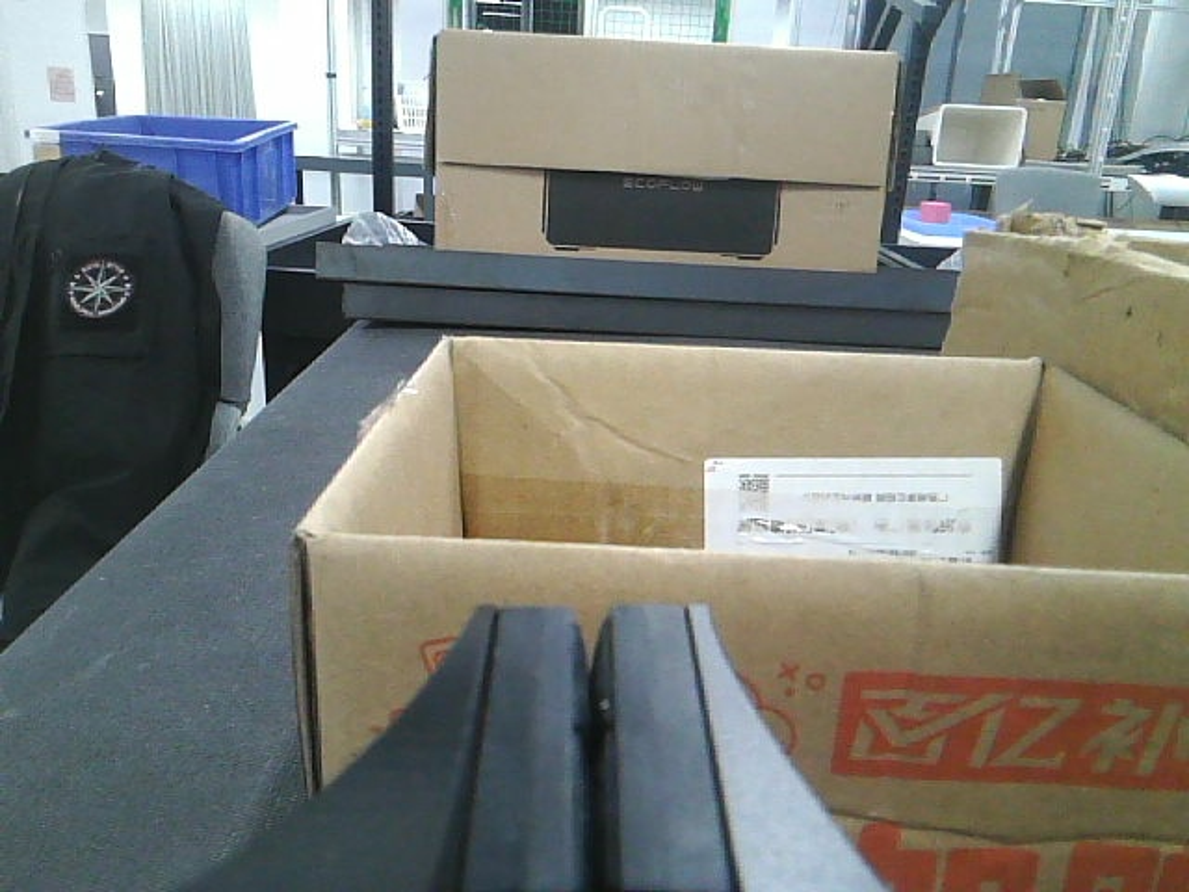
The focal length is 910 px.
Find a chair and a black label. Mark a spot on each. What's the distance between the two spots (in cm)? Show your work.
Chair: pixel (103, 355), depth ≈ 104.5 cm
Black label: pixel (662, 216), depth ≈ 97.3 cm
Gap in the image plane ≈ 64.4 cm
Depth gap = 104.5 - 97.3 = 7.2 cm
Straight-line distance = √(gap in the image plane² + depth gap²) = √(64.4² + 7.2²) = 64.8 cm
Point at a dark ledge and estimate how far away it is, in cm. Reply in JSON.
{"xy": [632, 279], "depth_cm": 91.0}
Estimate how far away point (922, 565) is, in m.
0.201
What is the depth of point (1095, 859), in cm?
22.3
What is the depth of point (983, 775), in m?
0.214
